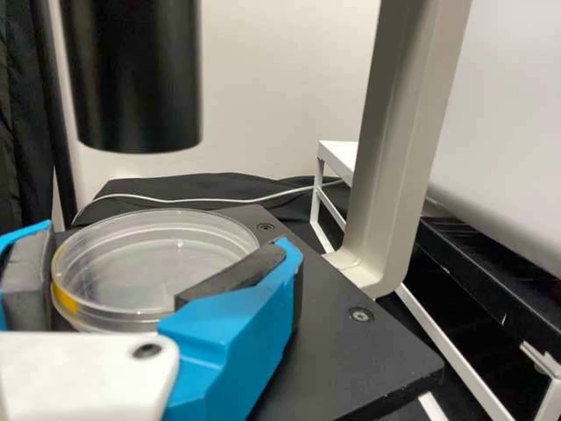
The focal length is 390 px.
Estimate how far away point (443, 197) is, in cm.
32.7
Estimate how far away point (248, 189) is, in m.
0.778
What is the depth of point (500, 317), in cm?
25.9
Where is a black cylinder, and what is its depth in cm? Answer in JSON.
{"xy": [117, 47], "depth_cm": 11.4}
